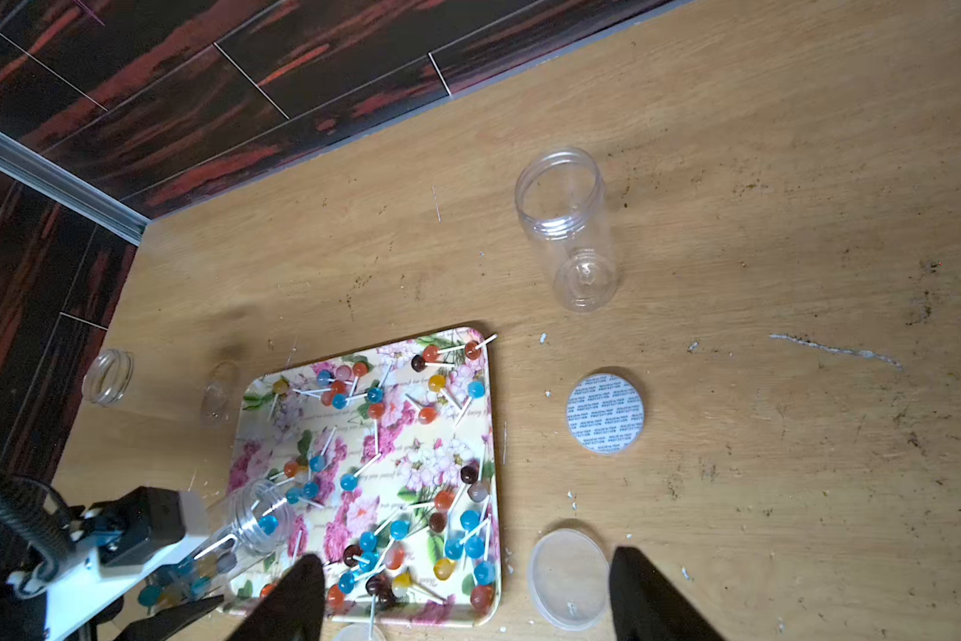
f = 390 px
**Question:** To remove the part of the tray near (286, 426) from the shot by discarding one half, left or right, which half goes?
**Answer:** left

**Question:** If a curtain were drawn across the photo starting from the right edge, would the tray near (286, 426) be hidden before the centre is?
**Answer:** no

